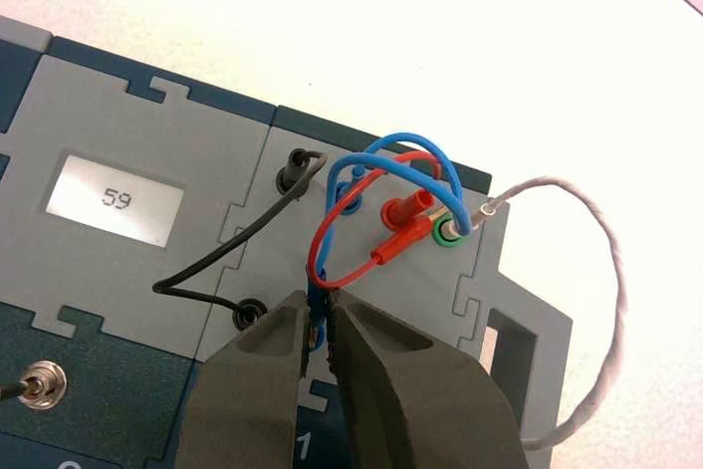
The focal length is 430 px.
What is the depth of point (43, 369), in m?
0.15
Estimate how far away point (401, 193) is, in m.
0.18
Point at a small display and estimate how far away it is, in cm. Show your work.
Location: (104, 197)
Endpoints: (56, 182), (175, 219)
Size in the image = sqrt((175 - 56)**2 + (219 - 182)**2) = 125 px
True size ~ 5.0 cm
Depth = focal length * true size / size in the image = 430 * 5.0 / 125 = 17.2 cm
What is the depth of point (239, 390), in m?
0.07
